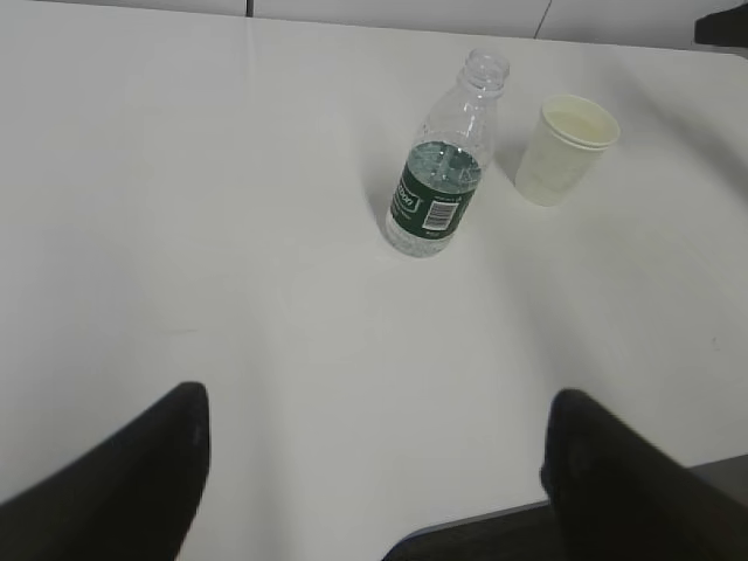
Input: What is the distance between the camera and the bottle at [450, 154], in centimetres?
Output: 41.3
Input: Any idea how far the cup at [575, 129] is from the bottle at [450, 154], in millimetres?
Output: 172
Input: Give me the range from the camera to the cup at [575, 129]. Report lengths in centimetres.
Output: 52.1
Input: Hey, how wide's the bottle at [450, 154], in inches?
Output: 2.2
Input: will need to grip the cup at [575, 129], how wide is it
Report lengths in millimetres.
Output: 61
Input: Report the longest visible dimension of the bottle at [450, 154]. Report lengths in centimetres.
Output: 17.0
